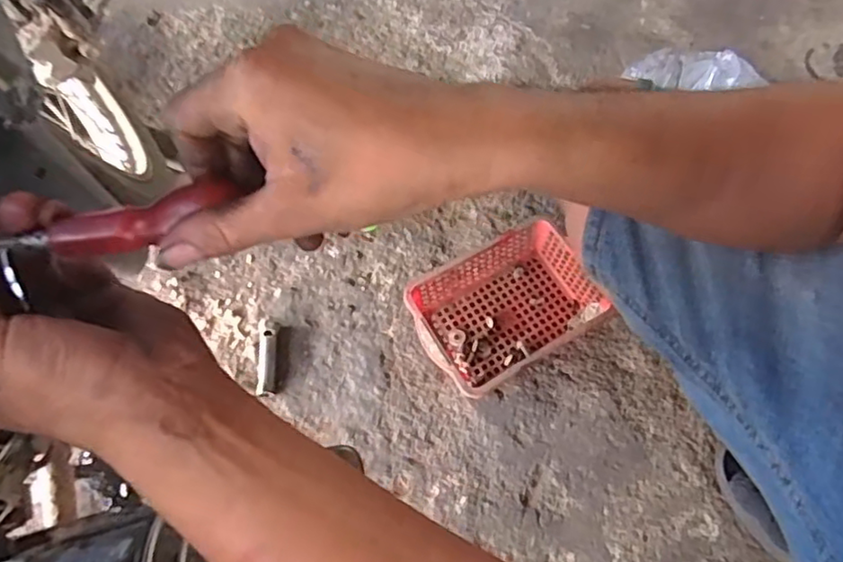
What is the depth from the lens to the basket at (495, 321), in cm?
77.7
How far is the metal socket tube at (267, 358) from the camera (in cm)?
78.3
